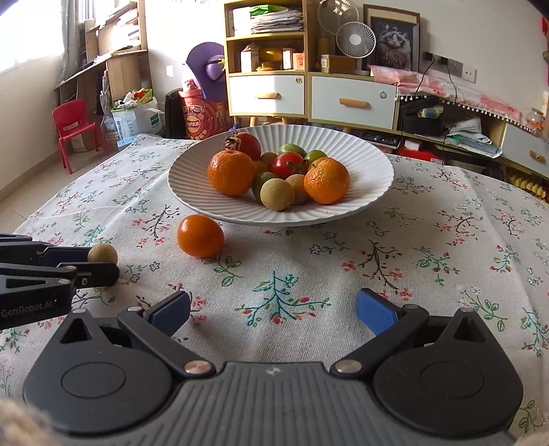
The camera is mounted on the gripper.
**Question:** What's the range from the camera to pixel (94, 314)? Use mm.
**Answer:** 146 mm

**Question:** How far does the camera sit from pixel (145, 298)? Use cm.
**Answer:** 15.8 cm

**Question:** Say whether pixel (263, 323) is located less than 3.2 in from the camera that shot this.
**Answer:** no

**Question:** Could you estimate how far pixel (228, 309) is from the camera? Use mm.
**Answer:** 151 mm

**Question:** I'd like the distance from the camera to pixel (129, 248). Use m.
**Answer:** 0.202 m

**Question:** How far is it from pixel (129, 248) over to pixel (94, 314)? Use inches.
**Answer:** 2.8 in

